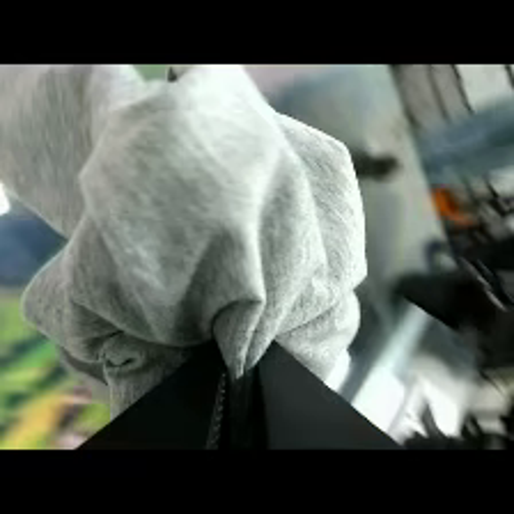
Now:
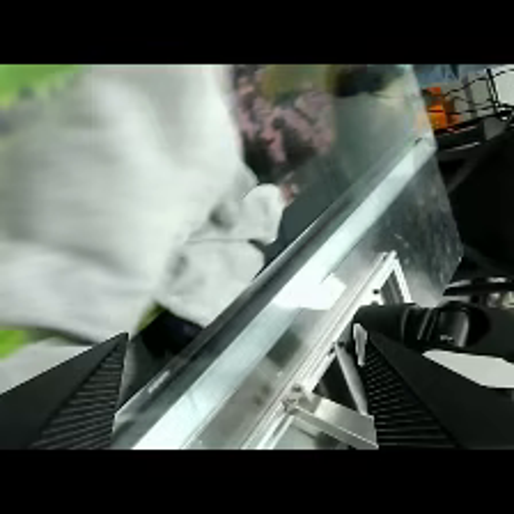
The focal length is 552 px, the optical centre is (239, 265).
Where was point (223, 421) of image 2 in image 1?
out of view
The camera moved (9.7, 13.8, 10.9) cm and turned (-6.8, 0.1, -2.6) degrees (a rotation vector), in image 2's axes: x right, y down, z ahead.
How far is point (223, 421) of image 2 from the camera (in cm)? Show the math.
In image 1: out of view, so can't triangulate
Estimated depth: about 54.7 cm
